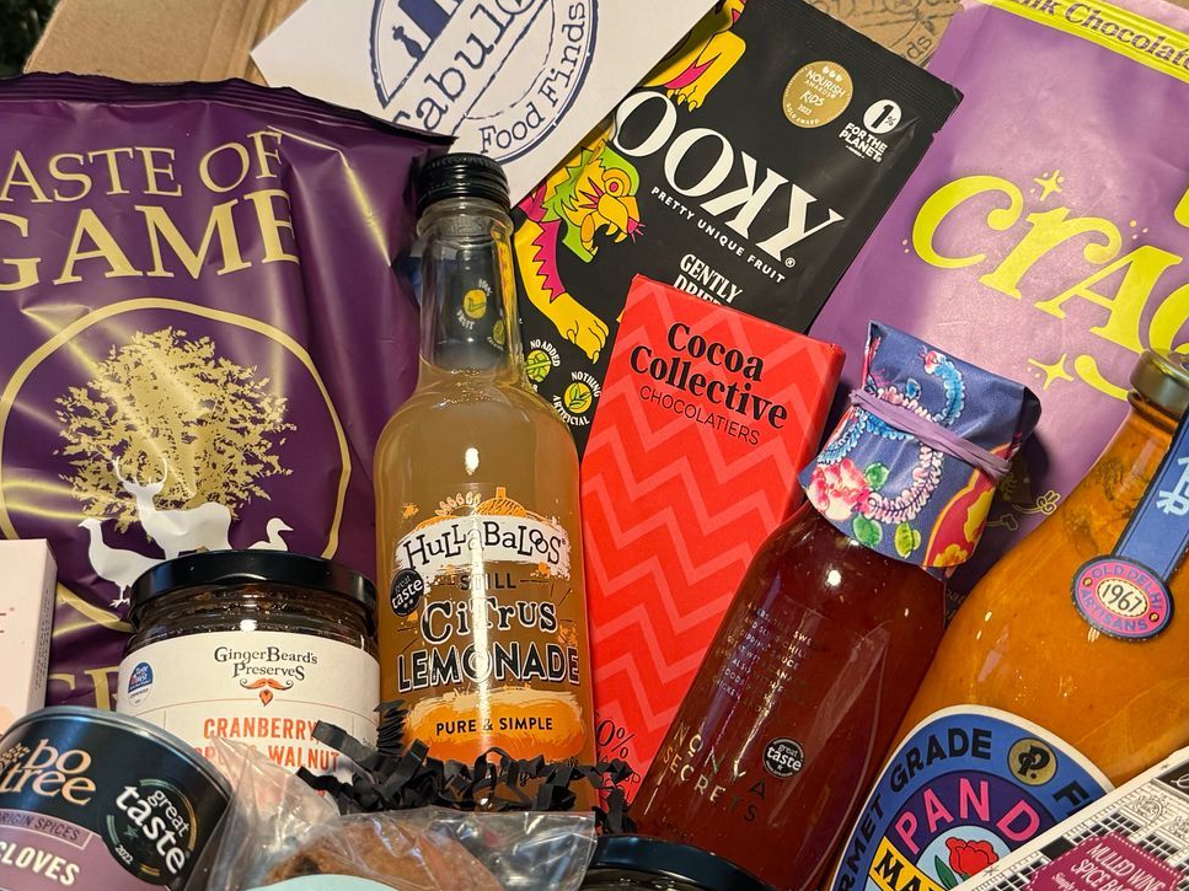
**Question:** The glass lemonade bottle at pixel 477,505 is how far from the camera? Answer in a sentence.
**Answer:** In this image, the depth of the glass lemonade bottle at pixel 477,505 is roughly 19.2 inches.

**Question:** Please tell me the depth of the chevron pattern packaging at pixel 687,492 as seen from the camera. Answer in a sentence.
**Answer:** The camera is separated from the chevron pattern packaging at pixel 687,492 by 21.1 inches.

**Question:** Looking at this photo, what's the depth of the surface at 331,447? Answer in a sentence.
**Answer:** The distance from the camera to the surface at 331,447 is 21.5 inches.

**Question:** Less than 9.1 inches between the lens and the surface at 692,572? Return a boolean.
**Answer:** False

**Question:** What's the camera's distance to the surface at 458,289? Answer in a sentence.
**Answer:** Looking through the camera, the surface at 458,289 is about 20.9 inches away.

